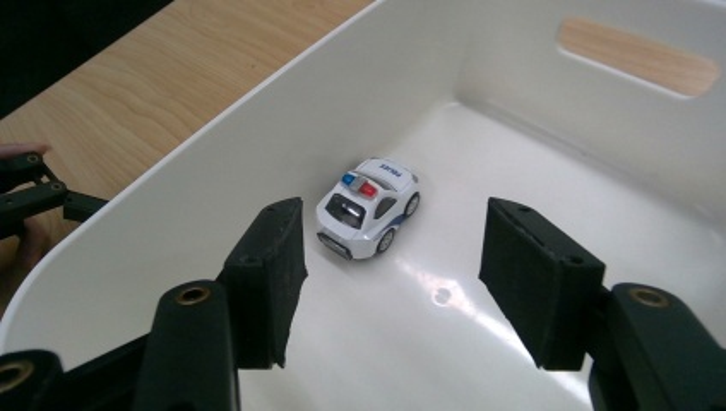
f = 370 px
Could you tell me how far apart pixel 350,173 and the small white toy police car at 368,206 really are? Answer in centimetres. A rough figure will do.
~2 cm
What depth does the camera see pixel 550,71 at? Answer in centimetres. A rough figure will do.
~21 cm
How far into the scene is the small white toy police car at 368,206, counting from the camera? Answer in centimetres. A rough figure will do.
~19 cm
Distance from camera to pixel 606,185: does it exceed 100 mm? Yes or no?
Yes
